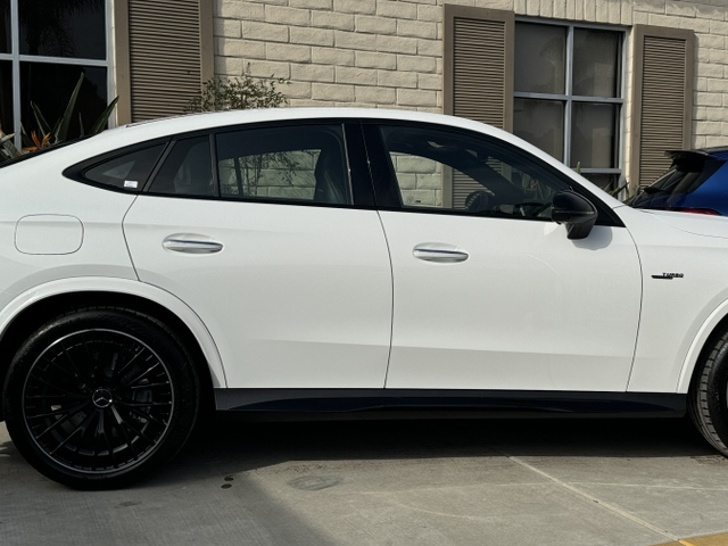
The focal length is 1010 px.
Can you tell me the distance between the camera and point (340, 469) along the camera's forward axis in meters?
4.73

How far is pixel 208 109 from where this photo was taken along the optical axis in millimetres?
8537

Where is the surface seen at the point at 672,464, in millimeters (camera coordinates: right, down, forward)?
(1504, 933, 4882)

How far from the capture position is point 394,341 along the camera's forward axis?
14.7 ft

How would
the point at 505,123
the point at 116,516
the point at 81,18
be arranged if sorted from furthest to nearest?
1. the point at 505,123
2. the point at 81,18
3. the point at 116,516

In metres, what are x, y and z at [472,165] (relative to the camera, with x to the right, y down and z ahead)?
(0.51, -0.51, 4.76)

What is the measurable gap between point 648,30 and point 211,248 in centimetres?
769

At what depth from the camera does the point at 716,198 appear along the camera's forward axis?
22.8ft

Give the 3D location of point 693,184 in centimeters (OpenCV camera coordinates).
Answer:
(232, -62, 707)

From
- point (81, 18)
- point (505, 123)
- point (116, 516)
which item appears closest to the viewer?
point (116, 516)

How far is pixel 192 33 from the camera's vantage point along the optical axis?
857 cm

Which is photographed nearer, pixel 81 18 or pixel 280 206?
pixel 280 206

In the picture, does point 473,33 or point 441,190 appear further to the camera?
point 473,33

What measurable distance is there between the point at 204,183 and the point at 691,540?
2.50 m

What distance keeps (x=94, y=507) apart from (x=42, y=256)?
1054 millimetres

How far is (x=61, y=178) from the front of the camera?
4364 millimetres

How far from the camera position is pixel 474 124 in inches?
189

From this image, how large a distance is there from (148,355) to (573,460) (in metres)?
2.12

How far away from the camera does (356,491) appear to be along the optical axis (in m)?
4.38

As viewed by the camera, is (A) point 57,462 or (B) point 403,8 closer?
(A) point 57,462

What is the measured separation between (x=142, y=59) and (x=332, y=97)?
5.57 feet

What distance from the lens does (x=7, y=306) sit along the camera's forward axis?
13.8 ft

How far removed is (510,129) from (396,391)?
6123 millimetres
